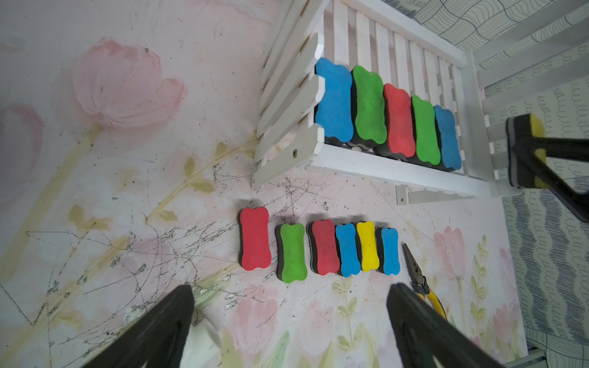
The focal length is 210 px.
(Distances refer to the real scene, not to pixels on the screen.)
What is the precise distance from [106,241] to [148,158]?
92mm

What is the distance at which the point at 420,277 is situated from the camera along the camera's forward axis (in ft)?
1.224

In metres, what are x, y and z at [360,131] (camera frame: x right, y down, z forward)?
(0.061, -0.039, 0.181)

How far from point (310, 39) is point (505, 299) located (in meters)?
0.698

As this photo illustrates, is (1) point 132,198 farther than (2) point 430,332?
Yes

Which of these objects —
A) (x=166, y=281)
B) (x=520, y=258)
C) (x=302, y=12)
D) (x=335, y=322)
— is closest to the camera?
(x=302, y=12)

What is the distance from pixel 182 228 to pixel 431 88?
0.363m

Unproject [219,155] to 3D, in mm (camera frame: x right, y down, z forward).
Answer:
(-96, -31, 279)

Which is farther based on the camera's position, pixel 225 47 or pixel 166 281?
pixel 225 47

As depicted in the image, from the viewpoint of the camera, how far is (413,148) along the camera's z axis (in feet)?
0.676

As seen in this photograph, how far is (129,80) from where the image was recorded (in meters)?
0.250

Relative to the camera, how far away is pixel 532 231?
0.563m

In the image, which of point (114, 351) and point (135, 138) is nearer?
point (114, 351)

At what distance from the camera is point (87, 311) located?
0.659ft

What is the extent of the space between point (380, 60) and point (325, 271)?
0.264 m

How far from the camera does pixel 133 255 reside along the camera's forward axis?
22.3 cm

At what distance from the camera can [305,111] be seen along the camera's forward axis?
0.533 feet

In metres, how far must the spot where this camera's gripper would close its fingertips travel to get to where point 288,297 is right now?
0.213

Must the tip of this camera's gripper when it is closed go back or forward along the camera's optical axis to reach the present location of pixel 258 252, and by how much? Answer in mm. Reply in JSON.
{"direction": "forward", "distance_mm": 161}

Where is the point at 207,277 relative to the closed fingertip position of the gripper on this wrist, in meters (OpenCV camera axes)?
(-0.100, 0.059, 0.152)

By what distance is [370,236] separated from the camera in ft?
1.090

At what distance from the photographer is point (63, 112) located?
220 mm

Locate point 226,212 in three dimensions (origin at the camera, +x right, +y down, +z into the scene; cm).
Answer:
(-8.3, 4.1, 27.0)

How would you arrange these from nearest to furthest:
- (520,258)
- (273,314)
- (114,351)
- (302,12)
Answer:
(114,351)
(302,12)
(273,314)
(520,258)

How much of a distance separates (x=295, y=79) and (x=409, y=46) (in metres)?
0.197

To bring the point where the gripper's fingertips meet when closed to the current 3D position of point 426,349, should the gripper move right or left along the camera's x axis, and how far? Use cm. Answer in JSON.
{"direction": "right", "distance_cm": 4.9}

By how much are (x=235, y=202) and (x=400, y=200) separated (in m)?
0.308
